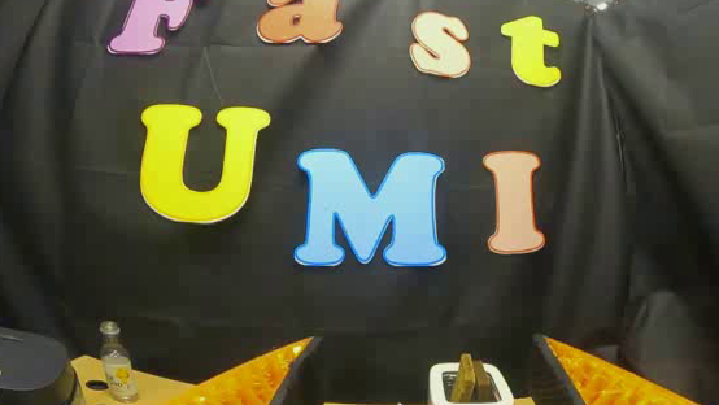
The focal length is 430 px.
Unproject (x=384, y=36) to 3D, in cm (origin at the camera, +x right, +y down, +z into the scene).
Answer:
(5.8, -52.3, 108.9)

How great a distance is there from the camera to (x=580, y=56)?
111.5cm

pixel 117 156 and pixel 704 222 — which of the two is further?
pixel 117 156

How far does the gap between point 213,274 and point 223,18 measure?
2.560ft

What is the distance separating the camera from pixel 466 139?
105.9 cm

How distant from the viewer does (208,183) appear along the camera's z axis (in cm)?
101.9

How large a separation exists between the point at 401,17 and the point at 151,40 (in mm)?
739

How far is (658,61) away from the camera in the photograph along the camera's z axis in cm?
88.3

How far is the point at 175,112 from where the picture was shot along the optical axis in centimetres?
98.6

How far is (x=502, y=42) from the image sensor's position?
111.7cm

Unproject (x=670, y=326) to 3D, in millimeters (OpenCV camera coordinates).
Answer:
(722, 365, 760)

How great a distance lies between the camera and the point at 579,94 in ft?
3.517

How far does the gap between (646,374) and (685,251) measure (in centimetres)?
36.1

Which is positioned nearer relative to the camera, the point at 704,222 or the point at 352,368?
the point at 704,222

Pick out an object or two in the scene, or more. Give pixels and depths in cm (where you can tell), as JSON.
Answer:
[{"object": "small bottle", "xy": [117, 361], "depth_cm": 66.7}, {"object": "cooker", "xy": [7, 390]}]

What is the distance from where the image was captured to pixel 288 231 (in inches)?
40.01

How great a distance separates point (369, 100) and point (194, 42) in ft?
1.757
